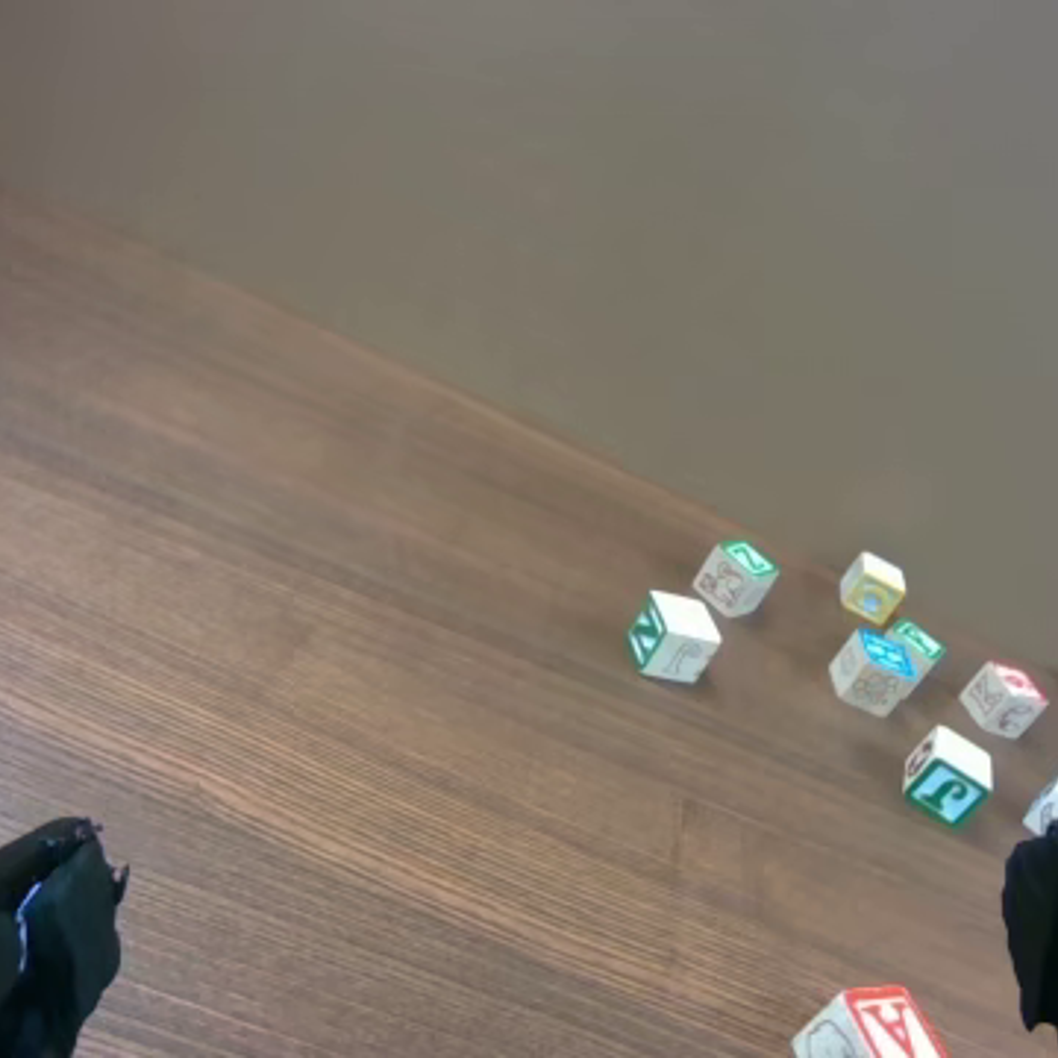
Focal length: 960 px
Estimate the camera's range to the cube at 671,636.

Around 43.0 centimetres.

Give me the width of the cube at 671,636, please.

Somewhere near 3.8 centimetres.

